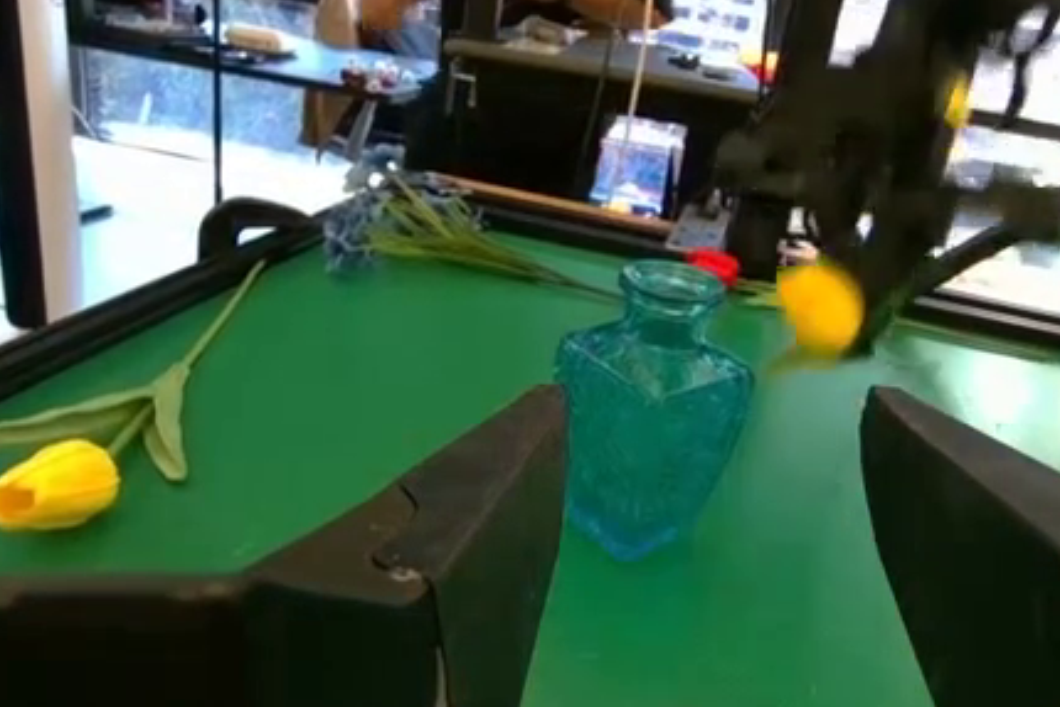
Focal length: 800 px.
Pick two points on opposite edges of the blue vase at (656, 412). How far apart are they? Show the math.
True size ≈ 12.9 cm
Edges: (643, 261), (668, 541)
Size in pixels = √((668 − 643)² + (541 − 261)²) = 281 px
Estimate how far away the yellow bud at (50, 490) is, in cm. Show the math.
True size ≈ 3.3 cm
Edges: (38, 452), (64, 529)
Size in pixels = √((64 − 38)² + (529 − 452)²) = 81 px
Depth = focal length × true size ÷ size in pixels = 800 × 3.3 ÷ 81 = 32.6 cm
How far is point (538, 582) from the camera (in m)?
0.07
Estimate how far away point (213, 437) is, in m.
0.40
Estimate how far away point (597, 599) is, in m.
0.34
